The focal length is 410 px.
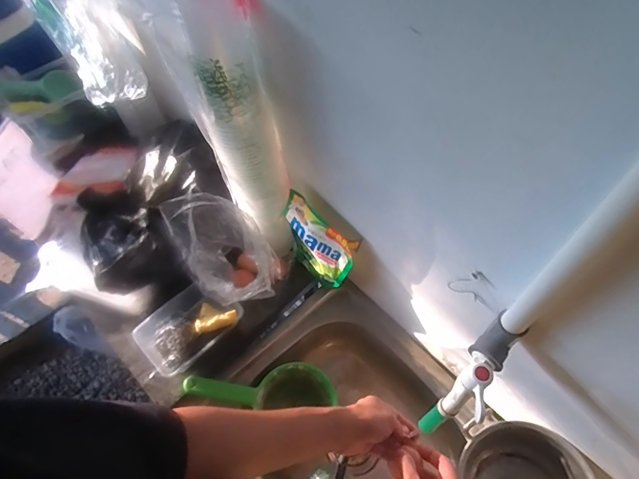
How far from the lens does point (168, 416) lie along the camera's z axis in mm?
387

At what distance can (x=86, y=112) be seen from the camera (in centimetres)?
100.9

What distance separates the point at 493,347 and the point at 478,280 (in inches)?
3.17

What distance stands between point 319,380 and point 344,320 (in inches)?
4.95

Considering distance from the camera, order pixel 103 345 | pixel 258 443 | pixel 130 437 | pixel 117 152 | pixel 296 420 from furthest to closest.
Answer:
pixel 103 345
pixel 117 152
pixel 296 420
pixel 258 443
pixel 130 437

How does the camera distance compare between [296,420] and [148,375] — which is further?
[148,375]

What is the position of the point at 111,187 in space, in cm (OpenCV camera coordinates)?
(-42.8, -10.7, 83.5)

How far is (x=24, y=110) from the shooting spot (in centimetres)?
90.8

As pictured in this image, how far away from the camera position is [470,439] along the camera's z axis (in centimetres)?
60.5

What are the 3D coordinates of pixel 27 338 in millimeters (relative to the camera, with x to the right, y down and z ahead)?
(-1011, 343, 1406)

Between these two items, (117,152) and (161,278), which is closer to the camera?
(161,278)

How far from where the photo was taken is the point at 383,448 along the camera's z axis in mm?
589

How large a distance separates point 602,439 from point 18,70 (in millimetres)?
1378

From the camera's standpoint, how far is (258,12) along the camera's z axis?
1.496ft

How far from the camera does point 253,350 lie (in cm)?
78.9

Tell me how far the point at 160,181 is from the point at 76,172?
0.23 m

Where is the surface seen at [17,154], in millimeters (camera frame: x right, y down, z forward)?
(-596, -168, 801)

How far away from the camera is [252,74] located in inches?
20.35

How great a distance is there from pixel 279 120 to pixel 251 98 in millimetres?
85

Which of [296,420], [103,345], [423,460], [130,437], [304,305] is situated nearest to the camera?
[130,437]

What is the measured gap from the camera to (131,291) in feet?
2.49

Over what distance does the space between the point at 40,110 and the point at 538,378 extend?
3.678 feet

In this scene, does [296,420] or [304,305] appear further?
[304,305]
